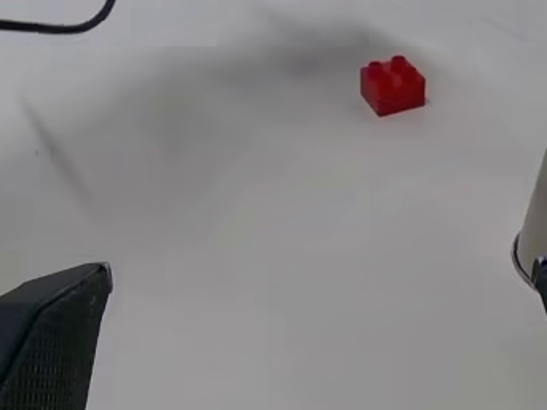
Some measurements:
The physical width of the red block comes out to 3.9 centimetres.
Measured from the camera, the red block is 37.5 centimetres away.
